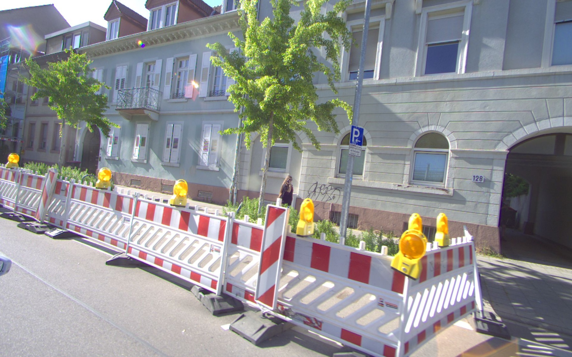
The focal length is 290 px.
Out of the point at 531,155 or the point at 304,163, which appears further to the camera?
the point at 304,163

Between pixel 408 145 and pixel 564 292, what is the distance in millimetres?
5385

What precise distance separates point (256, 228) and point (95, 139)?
18.0m

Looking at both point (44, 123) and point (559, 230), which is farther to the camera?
point (44, 123)

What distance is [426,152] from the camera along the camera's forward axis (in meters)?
9.81

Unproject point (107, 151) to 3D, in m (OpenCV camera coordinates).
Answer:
(-11.42, -2.13, 18.63)

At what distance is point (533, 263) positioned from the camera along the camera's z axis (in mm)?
8146

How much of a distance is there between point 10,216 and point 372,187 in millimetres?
9921

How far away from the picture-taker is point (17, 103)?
26.1 metres

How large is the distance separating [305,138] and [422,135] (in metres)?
4.25

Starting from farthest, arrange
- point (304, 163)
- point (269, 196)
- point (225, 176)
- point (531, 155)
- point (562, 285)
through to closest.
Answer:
point (225, 176) → point (269, 196) → point (304, 163) → point (531, 155) → point (562, 285)

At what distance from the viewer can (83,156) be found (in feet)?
67.2

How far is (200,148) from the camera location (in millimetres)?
14647

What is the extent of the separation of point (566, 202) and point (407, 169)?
28.2 ft

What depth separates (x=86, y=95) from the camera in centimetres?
1406

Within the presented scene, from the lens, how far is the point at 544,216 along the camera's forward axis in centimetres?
1545

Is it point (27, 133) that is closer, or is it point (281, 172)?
point (281, 172)

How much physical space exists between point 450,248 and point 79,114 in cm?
1699

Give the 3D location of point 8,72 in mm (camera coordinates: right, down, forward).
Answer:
(-23539, -9300, 24841)

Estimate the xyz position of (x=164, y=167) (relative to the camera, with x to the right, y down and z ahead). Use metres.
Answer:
(-6.59, -1.01, 15.84)

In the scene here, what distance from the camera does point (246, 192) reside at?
13.1 metres

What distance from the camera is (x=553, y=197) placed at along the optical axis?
14443mm

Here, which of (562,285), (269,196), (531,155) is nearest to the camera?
(562,285)
